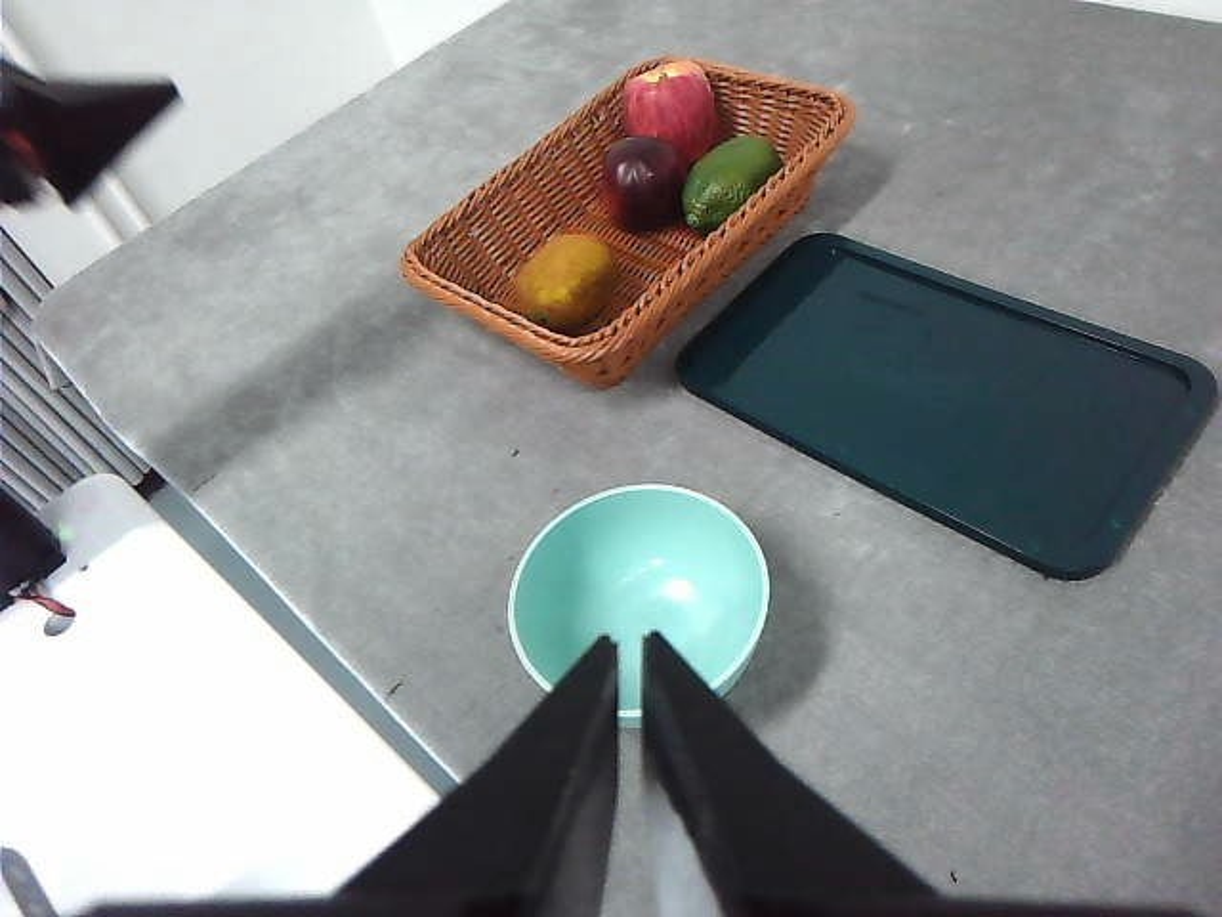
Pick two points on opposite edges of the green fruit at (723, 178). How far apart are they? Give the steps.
Real span ≈ 7.5 cm
Edge pixels: (685, 215), (765, 139)
Span in the image = √((765 − 685)² + (215 − 139)²) = 110 px
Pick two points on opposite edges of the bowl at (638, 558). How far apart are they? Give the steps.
Real span ≈ 11.6 cm
Edge pixels: (525, 552), (754, 643)
Span in the image = √((754 − 525)² + (643 − 552)²) = 246 px
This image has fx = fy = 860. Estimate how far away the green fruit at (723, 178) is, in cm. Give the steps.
Distance from the camera = focal length × real span ÷ span in the image = 860 × 7.5 ÷ 110 = 58.6 cm
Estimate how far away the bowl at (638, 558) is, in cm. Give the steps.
Distance from the camera = focal length × real span ÷ span in the image = 860 × 11.6 ÷ 246 = 40.6 cm
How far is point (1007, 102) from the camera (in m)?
0.659
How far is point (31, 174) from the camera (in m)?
0.417
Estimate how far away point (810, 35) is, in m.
0.772
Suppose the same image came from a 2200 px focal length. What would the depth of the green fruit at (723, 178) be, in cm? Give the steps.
Distance from the camera = focal length × real span ÷ span in the image = 2200 × 7.5 ÷ 110 = 150.0 cm
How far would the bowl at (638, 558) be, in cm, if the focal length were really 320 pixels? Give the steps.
Distance from the camera = focal length × real span ÷ span in the image = 320 × 11.6 ÷ 246 = 15.1 cm
